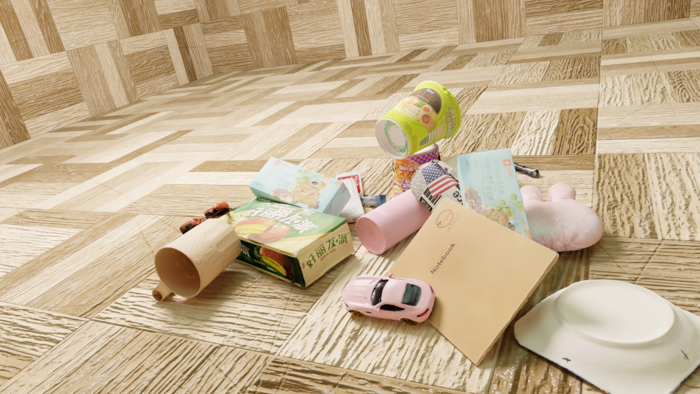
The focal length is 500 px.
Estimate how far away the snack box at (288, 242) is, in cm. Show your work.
Endpoints: (223, 217), (353, 248)
True size: about 21.9 cm
Size in pixels = sqrt((353 - 223)^2 + (248 - 217)^2) = 134 px
Depth = focal length * true size / size in pixels = 500 * 21.9 / 134 = 81.7 cm
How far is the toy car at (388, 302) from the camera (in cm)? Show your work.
Endpoints: (343, 291), (434, 304)
True size: about 11.4 cm
Size in pixels = sqrt((434 - 343)^2 + (304 - 291)^2) = 92 px
Depth = focal length * true size / size in pixels = 500 * 11.4 / 92 = 62.0 cm
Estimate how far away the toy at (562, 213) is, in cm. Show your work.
Endpoints: (527, 220), (601, 220)
True size: about 10.8 cm
Size in pixels = 601 - 527 = 74 px
Depth = focal length * true size / size in pixels = 500 * 10.8 / 74 = 73.0 cm
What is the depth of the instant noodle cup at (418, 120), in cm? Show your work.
Endpoints: (387, 153), (453, 95)
True size: about 15.3 cm
Size in pixels = sqrt((453 - 387)^2 + (153 - 95)^2) = 88 px
Depth = focal length * true size / size in pixels = 500 * 15.3 / 88 = 86.9 cm
